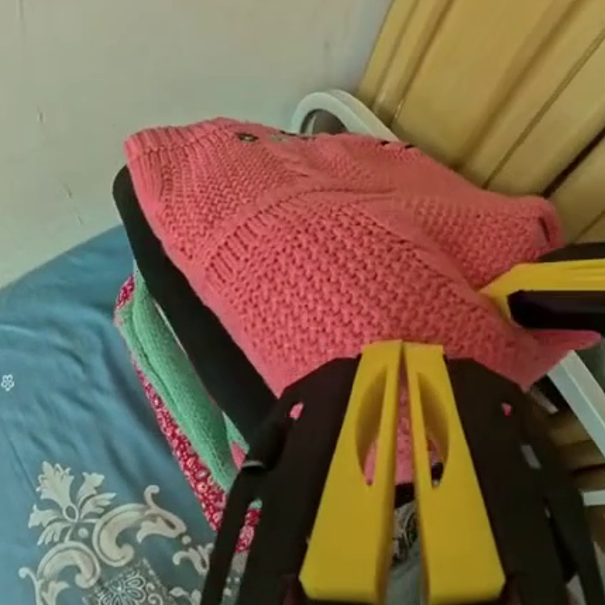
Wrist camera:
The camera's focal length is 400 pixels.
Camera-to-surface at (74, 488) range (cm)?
48.3cm.
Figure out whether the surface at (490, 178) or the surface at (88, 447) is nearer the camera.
The surface at (490, 178).
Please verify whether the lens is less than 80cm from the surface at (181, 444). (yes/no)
Yes.
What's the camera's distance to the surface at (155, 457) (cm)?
51.9cm.
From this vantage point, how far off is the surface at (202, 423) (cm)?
36.6cm.
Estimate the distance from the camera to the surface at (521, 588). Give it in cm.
4.8cm.
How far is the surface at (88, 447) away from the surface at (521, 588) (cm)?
60.8cm.
